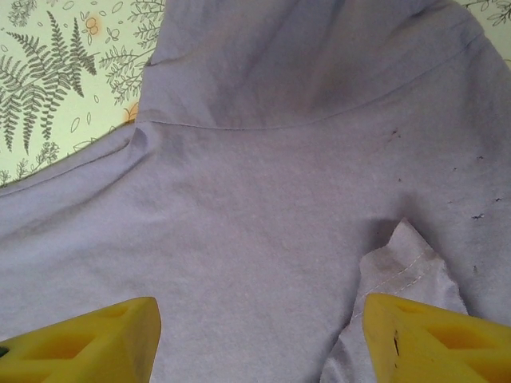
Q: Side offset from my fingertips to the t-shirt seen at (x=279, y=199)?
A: right: 0.5 inches
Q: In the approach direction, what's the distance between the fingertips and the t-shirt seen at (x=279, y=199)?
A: 4.0 inches
